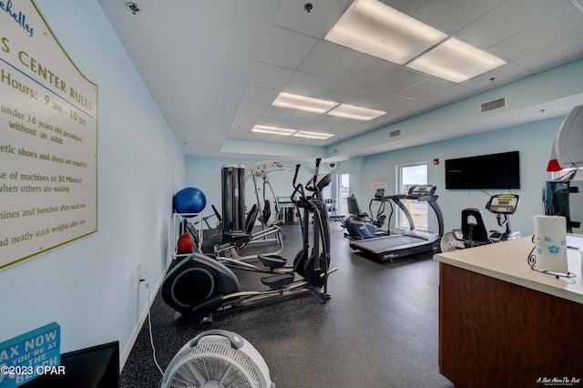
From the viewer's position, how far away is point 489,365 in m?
1.16

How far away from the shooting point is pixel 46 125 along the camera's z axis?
2.79 feet

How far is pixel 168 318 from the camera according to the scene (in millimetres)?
2260

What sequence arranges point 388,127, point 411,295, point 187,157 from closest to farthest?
point 411,295 < point 388,127 < point 187,157

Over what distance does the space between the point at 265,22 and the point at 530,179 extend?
5367mm

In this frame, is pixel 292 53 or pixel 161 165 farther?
pixel 161 165

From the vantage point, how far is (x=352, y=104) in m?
4.25

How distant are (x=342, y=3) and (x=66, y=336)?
2.97 m

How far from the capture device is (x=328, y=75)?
317 centimetres

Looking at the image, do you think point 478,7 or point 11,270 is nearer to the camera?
point 11,270

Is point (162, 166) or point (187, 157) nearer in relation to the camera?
point (162, 166)

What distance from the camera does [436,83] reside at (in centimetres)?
346

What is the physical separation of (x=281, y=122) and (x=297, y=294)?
13.3 feet

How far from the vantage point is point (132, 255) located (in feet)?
6.18

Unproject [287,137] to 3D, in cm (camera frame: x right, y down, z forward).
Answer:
(-13, -179, 671)

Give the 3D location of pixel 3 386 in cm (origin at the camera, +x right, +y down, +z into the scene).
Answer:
(-74, 50, 55)

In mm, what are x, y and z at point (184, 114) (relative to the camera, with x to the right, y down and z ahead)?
(-1658, -1234, 3309)

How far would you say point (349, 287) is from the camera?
2975 millimetres

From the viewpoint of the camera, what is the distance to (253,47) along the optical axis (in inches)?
73.7

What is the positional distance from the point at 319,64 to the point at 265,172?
2479mm

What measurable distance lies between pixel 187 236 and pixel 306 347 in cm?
329

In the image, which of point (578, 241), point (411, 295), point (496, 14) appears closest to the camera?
point (578, 241)

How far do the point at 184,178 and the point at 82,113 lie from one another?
655 cm
